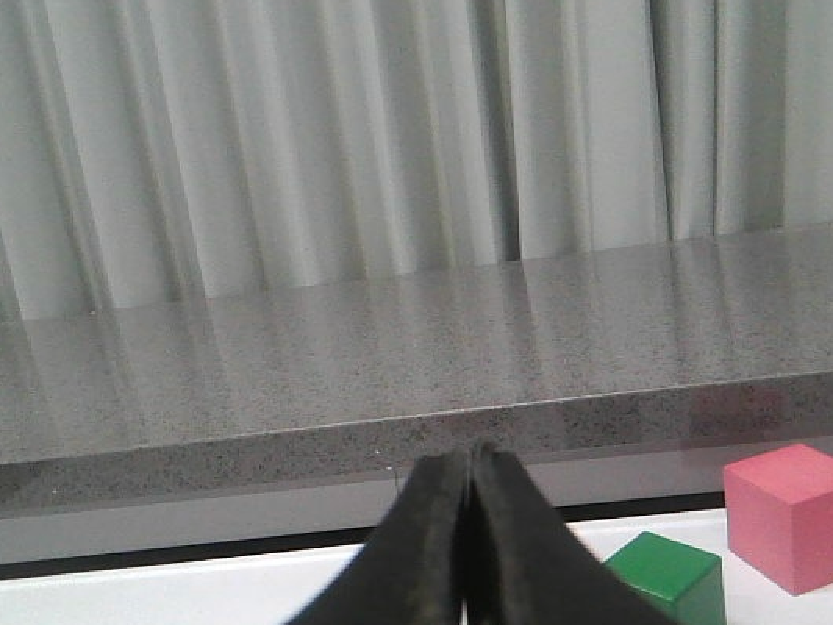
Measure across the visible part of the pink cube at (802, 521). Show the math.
Real size ≈ 8.9 cm
Edge pixels: (796, 444), (808, 590)
Apparent size = √((808 − 796)² + (590 − 444)²) = 146 px
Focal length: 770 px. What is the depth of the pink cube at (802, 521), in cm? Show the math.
Depth = focal length × real size ÷ apparent size = 770 × 8.9 ÷ 146 = 46.9 cm
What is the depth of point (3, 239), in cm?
112.2
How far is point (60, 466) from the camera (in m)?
0.563
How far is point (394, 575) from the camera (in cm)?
7.8
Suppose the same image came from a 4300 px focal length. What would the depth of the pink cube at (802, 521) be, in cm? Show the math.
Depth = focal length × real size ÷ apparent size = 4300 × 8.9 ÷ 146 = 262.1 cm
